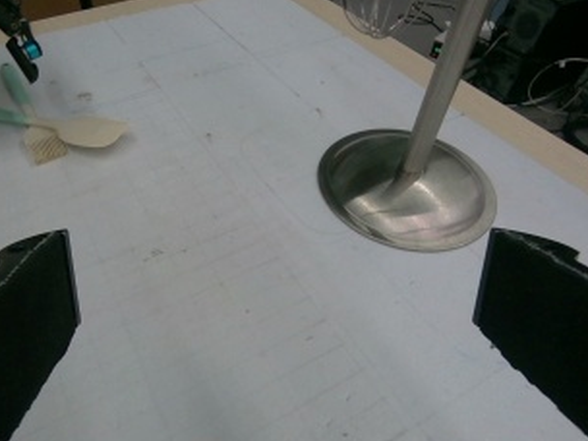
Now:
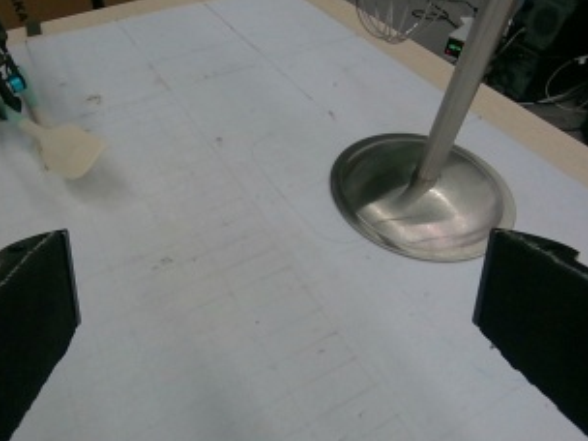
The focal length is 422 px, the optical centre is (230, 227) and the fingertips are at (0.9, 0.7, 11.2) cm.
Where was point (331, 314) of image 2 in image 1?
[319, 302]
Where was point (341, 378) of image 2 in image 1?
[329, 363]
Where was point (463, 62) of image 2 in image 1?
[444, 56]
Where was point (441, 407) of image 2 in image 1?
[426, 389]
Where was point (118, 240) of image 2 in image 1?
[109, 233]
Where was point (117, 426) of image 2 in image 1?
[108, 413]
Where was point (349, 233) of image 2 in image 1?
[336, 224]
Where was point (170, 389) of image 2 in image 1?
[161, 377]
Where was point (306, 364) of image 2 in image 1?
[295, 351]
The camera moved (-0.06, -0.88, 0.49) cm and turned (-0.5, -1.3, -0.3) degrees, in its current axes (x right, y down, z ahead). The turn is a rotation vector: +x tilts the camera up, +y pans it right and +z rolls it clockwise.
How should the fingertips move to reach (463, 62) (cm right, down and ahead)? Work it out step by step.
Match in image 1: (444, 56)
Lens distortion: small, but there's too little parallax to triangulate reliably
Estimated depth ≈ 26.3 cm
Right of the camera = (x - centre x) * depth / focal length = (463 - 230) * 26.3 / 422 = 14.5 cm
Down from the camera = (y - centre y) * depth / focal length = (62 - 227) * 26.3 / 422 = -10.3 cm
From the fingertips = (right, down, depth) - fingertips = (14.5, -10.3, 26.3) - (0.9, 0.7, 11.2) = (13.6, -11.0, 15.1) cm
Between the fingers? no
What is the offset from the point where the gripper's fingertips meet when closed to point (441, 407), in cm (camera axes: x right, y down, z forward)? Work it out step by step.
Match in image 1: (426, 389)
Lens distortion: small
Without the rotation = (426, 389) rotated by (0.5, 1.3, 0.3) degrees = (436, 388)
Shift in y = 388 - 407 = -19 px
Pixels from centre = 388 - 227 = 161 px
Depth = (focal length * move down - pixels from centre * move ahead) / shift = (422 * (-0.88) - 161 * 0.49) / (-19) = (-371.36 - 78.89) / (-19) = -450.25 / (-19) = 23.7 cm
Right of the camera ≈ 12.0 cm
Down from the camera ≈ 10.2 cm
From the fingertips = (right, down, depth) - fingertips = (12.0, 10.2, 23.7) - (0.9, 0.7, 11.2) = (11.1, 9.5, 12.5) cm
Between the fingers? no
